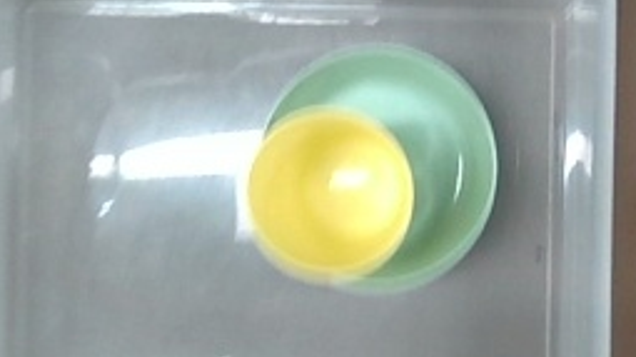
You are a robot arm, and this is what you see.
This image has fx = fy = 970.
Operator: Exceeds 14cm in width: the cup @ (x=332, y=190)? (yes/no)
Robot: no
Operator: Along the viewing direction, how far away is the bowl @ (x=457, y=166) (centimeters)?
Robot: approx. 49.3cm
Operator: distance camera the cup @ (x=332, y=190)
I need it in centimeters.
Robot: approx. 43.4cm
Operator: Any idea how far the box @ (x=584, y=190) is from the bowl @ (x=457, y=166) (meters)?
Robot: approx. 0.070m
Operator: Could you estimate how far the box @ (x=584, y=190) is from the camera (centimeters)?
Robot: approx. 45.9cm
